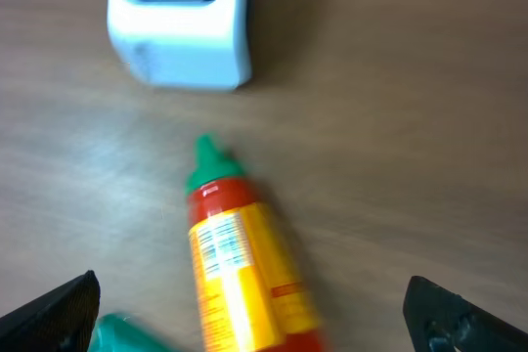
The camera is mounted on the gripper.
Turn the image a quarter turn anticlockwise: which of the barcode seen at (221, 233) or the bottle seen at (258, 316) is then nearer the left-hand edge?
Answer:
the barcode
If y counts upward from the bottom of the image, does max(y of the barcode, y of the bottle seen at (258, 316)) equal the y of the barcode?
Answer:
yes
